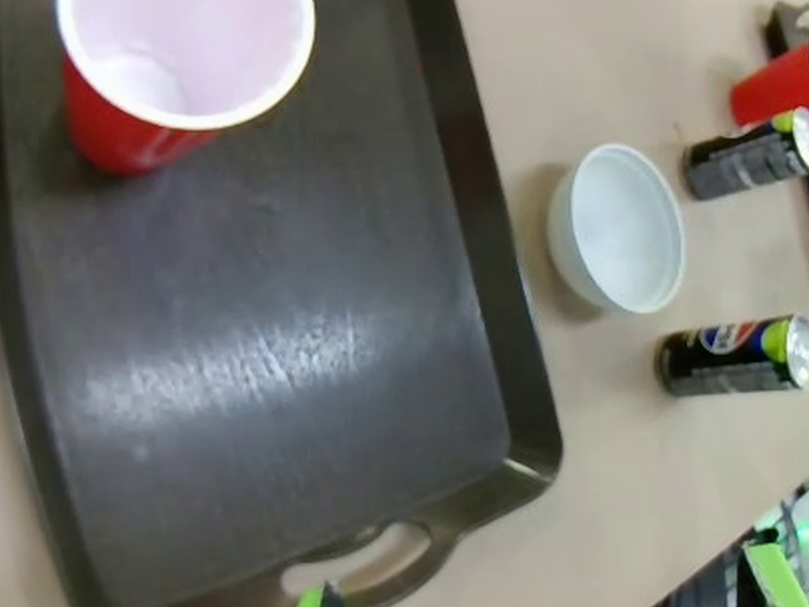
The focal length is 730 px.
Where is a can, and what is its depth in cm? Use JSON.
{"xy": [761, 355], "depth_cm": 46.9}
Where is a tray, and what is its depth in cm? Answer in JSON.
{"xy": [273, 355], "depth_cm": 35.8}
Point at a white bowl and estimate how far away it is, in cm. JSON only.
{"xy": [615, 229], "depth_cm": 51.8}
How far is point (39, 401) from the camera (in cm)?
27.5
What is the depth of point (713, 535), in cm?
56.3
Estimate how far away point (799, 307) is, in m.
0.699
